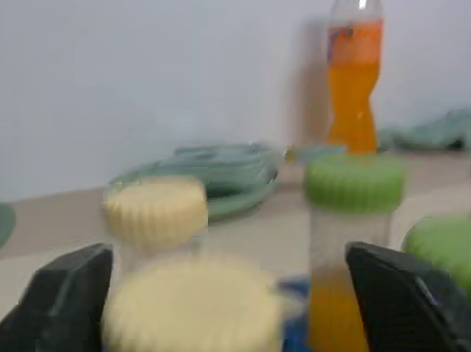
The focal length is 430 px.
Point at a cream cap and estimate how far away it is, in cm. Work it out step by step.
Pixel: (192, 326)
Edge pixels: (105, 338), (280, 338)
Span in the image = 280 - 105 = 175 px
Actual span ≈ 3.5 cm
Distance = focal length × actual span / span in the image = 430 × 3.5 / 175 = 8.6 cm
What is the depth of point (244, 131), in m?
0.574
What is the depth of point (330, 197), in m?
0.130
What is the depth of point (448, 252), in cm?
8.0
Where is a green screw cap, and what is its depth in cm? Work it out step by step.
Pixel: (343, 183)
Edge pixels: (304, 184), (403, 184)
Span in the image = 403 - 304 = 99 px
Actual span ≈ 3.0 cm
Distance = focal length × actual span / span in the image = 430 × 3.0 / 99 = 13.0 cm
